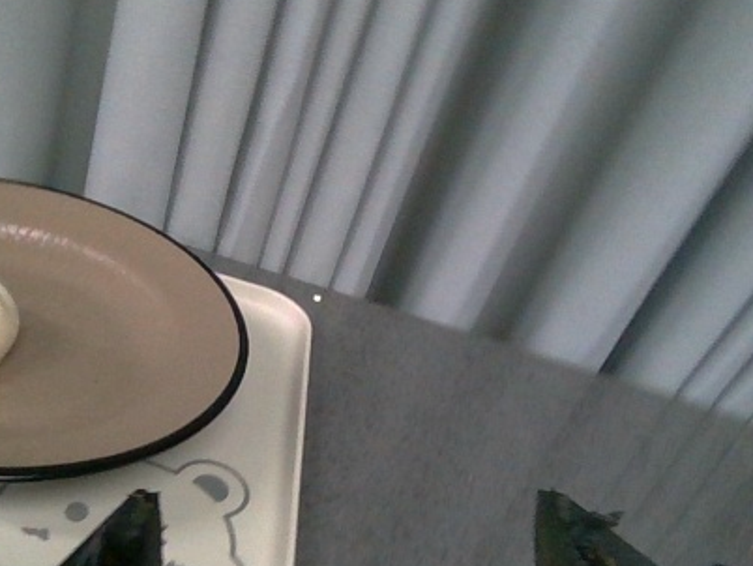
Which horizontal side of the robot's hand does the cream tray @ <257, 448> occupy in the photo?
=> left
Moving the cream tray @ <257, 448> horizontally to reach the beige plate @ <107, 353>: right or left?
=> left
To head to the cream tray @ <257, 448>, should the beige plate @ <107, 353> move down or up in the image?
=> down
